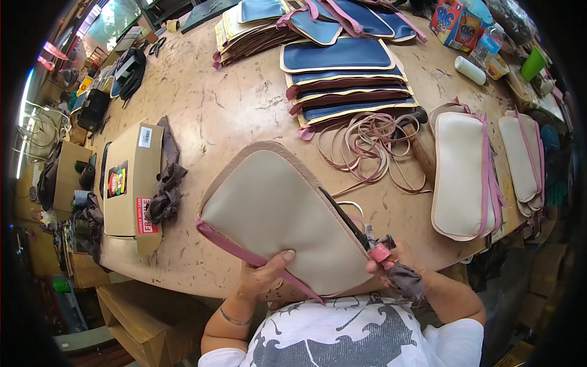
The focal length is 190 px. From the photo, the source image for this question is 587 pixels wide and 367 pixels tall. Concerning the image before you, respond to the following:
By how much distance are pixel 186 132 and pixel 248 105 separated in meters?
0.16

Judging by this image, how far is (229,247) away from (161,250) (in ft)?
0.93

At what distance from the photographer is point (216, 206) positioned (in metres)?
0.17

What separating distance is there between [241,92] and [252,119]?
0.257 ft

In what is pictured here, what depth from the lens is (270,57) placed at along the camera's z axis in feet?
1.14

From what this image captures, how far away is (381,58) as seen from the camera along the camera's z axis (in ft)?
0.92

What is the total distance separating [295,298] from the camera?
0.893 feet

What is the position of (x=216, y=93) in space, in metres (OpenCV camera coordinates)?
(-0.183, -0.207, 0.358)

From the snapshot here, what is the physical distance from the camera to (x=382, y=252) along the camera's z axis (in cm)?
16.6

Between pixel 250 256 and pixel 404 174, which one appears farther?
pixel 404 174

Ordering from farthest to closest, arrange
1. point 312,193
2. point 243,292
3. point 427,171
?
point 427,171
point 243,292
point 312,193

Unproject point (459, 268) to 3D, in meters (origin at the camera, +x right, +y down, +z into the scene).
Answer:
(0.802, 0.407, 0.596)

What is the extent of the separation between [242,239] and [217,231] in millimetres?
32

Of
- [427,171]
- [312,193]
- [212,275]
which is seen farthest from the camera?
[212,275]

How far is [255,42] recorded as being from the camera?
1.087 feet

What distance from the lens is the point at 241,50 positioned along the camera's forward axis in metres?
0.34

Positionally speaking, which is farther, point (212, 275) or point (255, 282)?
point (212, 275)

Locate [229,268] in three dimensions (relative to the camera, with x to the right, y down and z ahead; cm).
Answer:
(-12.1, 14.8, 29.7)

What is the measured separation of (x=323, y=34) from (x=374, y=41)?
11.4 centimetres

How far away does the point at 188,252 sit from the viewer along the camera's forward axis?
1.026ft

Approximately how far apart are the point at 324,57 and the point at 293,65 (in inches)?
2.47

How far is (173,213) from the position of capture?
0.30 m
